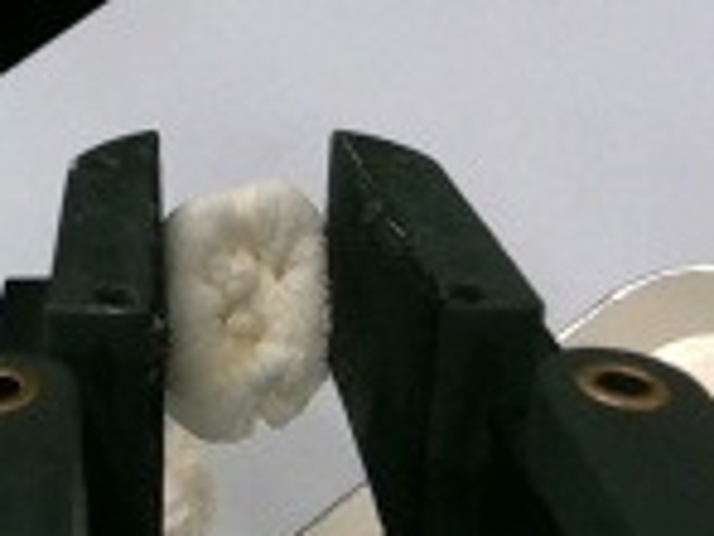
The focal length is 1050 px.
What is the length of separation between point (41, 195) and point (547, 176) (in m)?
0.21

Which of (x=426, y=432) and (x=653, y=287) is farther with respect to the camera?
(x=653, y=287)

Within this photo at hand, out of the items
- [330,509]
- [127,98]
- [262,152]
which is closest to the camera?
[330,509]

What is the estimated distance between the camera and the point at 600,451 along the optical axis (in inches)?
2.69

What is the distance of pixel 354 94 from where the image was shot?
1.274 ft

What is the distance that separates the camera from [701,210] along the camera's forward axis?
0.986 ft

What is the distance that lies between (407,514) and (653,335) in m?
0.20

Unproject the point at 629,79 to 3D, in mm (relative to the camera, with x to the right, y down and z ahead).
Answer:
(83, -59, 342)

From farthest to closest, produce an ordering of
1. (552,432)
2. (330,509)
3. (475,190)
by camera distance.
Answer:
(475,190), (330,509), (552,432)

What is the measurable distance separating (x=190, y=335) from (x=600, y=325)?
7.66 inches

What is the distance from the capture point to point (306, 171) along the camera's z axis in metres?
0.37

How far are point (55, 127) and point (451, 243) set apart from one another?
1.303ft

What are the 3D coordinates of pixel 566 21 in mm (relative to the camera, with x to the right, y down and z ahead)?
(70, -85, 370)

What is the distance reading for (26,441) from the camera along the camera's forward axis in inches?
2.48

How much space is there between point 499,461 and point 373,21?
1.153ft

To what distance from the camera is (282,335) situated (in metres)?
0.09

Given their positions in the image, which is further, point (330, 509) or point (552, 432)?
point (330, 509)

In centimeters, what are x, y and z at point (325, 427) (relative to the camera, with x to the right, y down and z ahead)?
(-1.0, 4.3, 29.8)

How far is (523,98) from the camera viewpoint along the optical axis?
0.35m

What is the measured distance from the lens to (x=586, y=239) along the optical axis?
308 millimetres

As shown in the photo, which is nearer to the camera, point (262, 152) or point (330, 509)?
point (330, 509)

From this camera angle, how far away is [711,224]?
29.6 cm

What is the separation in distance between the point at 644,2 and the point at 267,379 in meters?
0.31
